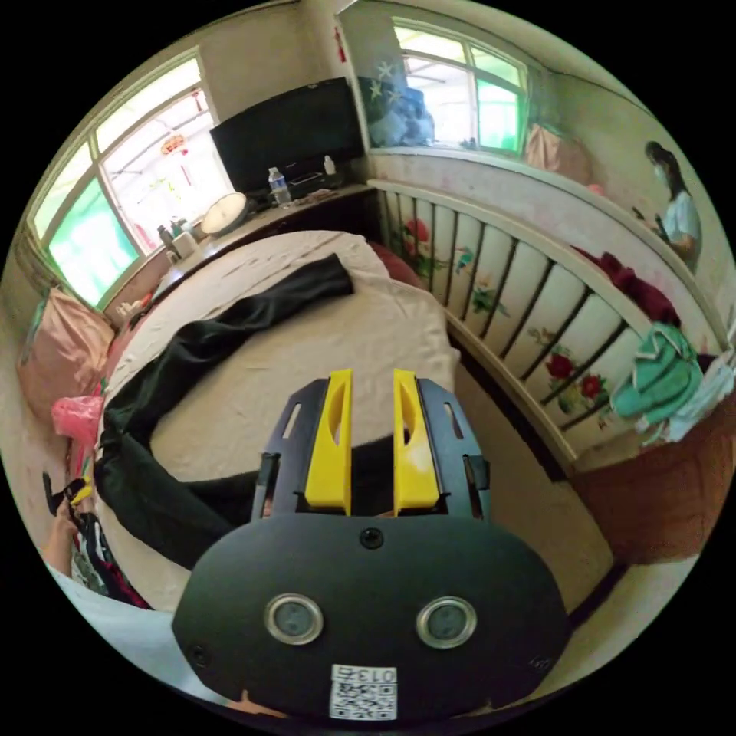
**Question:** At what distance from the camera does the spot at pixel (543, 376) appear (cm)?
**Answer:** 63 cm or so.

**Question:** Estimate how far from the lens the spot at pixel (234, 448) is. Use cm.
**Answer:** Roughly 31 cm.

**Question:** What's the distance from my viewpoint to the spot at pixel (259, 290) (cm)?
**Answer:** Roughly 55 cm from the viewpoint.

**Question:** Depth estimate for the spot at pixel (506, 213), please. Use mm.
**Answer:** It's 473 mm away.

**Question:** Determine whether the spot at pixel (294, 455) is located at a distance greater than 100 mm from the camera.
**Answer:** no

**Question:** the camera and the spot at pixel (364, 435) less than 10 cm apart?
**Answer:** no

